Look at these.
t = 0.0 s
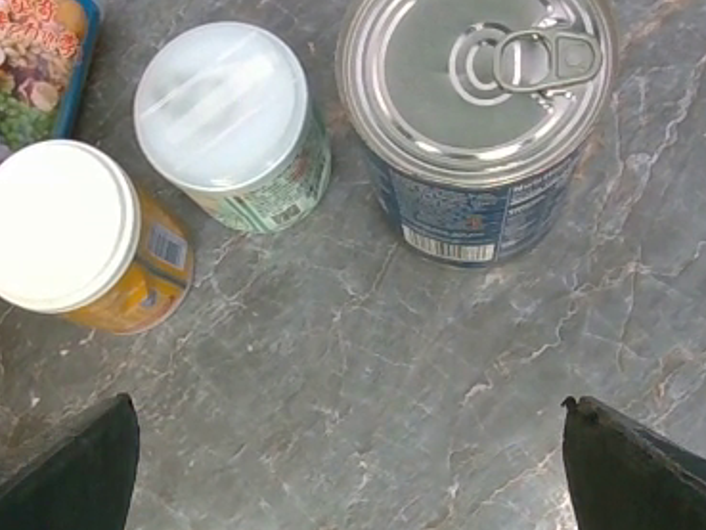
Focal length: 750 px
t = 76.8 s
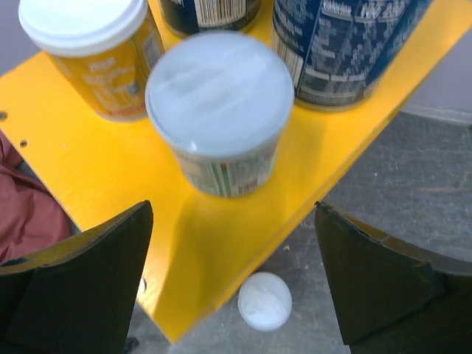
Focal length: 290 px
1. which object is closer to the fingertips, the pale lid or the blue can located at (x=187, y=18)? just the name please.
pale lid
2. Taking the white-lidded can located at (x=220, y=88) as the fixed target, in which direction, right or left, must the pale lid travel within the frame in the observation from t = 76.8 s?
right
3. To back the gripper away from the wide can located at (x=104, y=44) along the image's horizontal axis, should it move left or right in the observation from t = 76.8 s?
right
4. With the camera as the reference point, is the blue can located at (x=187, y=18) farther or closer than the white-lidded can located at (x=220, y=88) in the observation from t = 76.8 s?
farther
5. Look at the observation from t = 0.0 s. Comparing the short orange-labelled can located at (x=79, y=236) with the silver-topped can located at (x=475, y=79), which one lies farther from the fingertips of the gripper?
short orange-labelled can
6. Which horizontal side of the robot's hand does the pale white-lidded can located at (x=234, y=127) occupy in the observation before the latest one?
left
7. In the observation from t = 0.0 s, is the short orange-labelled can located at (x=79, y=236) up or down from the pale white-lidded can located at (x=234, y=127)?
down
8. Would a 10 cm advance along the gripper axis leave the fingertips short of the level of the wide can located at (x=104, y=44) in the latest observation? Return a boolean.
False
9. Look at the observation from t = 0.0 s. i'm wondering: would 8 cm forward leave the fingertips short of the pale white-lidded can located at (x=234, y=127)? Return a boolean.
True
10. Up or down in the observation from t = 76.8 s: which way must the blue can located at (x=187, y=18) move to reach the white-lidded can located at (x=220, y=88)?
down
